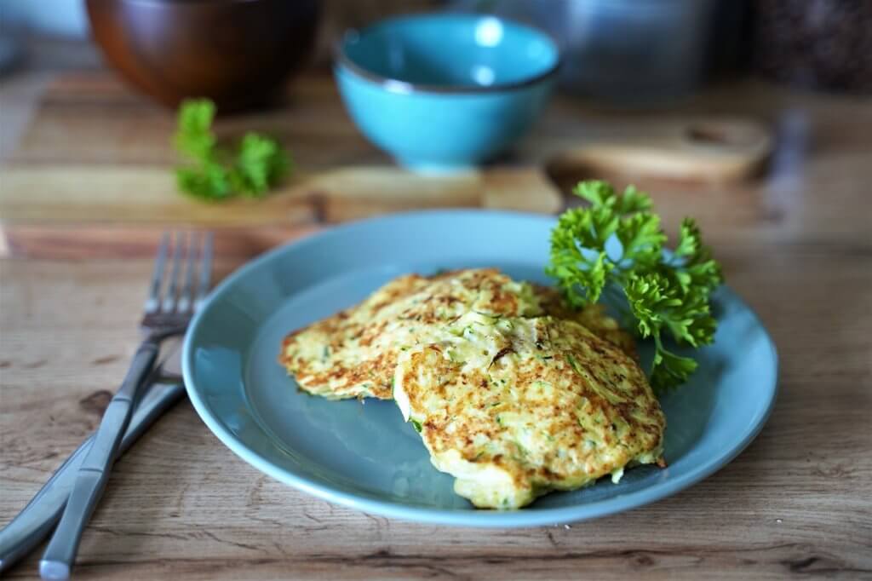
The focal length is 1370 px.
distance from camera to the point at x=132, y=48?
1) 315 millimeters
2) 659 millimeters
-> 2) 659 millimeters
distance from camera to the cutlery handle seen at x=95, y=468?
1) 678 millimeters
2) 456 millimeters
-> 2) 456 millimeters
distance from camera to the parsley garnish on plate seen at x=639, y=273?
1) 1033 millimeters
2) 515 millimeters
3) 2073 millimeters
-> 2) 515 millimeters
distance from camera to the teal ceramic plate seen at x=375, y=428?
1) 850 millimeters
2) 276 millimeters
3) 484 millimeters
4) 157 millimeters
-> 3) 484 millimeters
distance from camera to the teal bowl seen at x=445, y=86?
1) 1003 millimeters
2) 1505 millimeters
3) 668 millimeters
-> 3) 668 millimeters
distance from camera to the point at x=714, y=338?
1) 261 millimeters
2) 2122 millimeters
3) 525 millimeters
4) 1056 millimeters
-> 3) 525 millimeters
